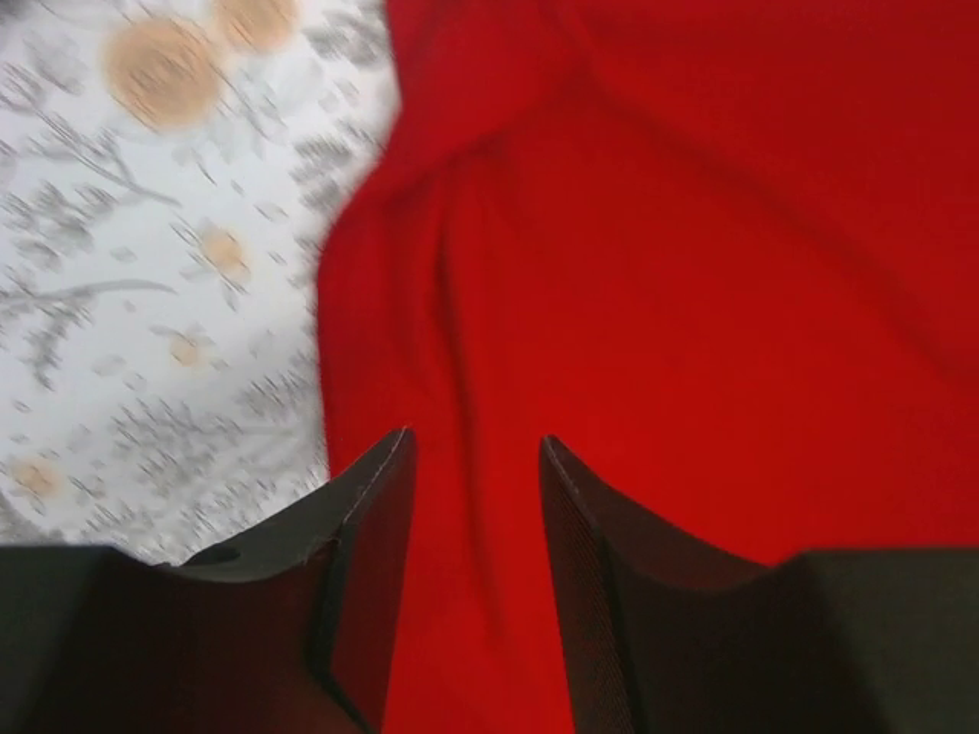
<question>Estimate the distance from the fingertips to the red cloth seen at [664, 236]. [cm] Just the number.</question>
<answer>14.8</answer>
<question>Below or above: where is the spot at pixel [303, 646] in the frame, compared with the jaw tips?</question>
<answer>below</answer>
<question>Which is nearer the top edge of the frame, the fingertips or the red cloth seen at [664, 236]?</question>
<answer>the red cloth seen at [664, 236]</answer>
